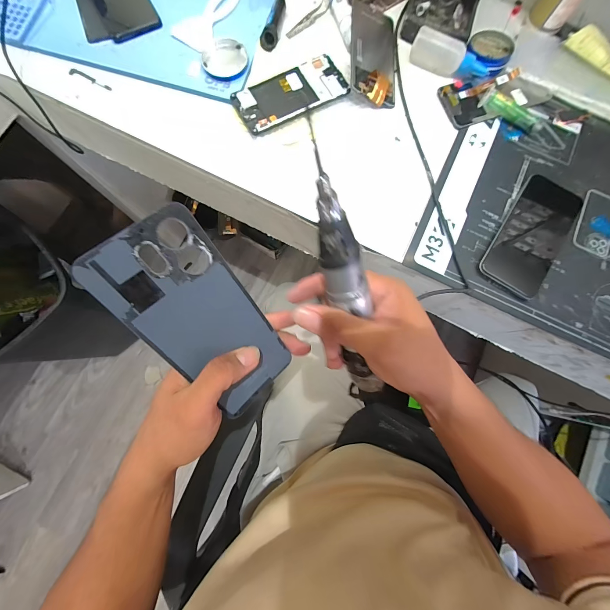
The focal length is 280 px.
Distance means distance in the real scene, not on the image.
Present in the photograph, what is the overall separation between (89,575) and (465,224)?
0.511m

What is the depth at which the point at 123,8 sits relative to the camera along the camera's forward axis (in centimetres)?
39.0

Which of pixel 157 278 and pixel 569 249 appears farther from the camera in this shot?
pixel 569 249

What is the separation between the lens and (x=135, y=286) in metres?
0.171

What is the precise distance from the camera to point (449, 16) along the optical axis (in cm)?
39.7

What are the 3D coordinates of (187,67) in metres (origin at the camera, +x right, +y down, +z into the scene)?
(-0.162, -0.327, 0.384)

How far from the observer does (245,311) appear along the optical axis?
0.217 m

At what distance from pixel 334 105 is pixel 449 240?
0.800 ft

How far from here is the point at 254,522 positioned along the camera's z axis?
286 mm

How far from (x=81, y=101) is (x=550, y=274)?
2.168 feet

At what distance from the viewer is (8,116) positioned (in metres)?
0.484

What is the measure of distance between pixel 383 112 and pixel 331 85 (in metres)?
0.080

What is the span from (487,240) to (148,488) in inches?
17.45

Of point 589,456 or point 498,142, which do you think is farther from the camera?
point 589,456

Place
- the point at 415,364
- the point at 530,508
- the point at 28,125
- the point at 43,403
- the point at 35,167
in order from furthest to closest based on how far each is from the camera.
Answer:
the point at 43,403
the point at 35,167
the point at 28,125
the point at 530,508
the point at 415,364

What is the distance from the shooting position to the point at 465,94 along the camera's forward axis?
0.392 m

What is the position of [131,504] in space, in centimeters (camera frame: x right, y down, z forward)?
(-13.2, 15.3, 21.3)

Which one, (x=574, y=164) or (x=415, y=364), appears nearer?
(x=415, y=364)

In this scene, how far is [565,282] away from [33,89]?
74.6cm

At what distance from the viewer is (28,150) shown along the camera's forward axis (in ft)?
2.317

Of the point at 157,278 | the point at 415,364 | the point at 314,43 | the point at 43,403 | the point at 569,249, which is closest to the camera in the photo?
the point at 157,278

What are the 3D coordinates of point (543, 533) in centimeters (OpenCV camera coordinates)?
(20.9, 20.0, 24.4)

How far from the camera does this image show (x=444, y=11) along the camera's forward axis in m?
0.397
